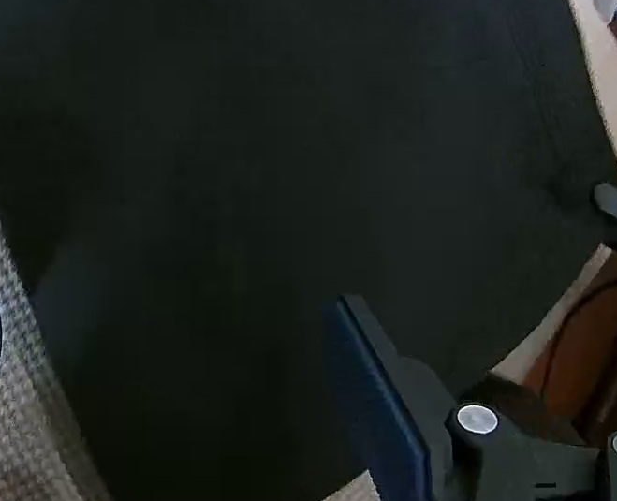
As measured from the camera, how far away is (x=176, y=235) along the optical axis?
0.494 feet

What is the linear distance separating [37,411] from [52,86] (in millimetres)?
89

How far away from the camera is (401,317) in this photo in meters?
0.18

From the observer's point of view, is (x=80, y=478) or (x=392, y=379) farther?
(x=80, y=478)

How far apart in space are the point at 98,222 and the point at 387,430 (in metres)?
0.09

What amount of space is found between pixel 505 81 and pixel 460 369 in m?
0.14

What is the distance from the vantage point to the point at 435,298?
194mm

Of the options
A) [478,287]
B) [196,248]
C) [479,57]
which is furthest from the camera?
[479,57]

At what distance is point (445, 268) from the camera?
200mm

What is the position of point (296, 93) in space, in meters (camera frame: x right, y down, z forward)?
(-0.003, -0.050, 0.182)

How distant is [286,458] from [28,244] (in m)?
0.09

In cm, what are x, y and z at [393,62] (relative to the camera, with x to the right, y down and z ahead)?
(3.5, -7.0, 21.3)

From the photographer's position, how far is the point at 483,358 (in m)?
0.20

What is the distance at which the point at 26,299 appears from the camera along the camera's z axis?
137mm

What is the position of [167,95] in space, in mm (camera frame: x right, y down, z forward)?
(-40, -45, 157)

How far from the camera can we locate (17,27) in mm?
140

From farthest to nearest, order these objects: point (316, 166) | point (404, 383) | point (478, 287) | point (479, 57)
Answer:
1. point (479, 57)
2. point (478, 287)
3. point (316, 166)
4. point (404, 383)

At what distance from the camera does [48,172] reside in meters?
0.14

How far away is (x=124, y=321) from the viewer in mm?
139

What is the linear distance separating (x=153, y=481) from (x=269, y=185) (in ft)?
0.29

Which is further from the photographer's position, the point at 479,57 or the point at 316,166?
the point at 479,57

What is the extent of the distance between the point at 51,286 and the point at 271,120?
8.3cm

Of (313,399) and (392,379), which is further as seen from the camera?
(313,399)
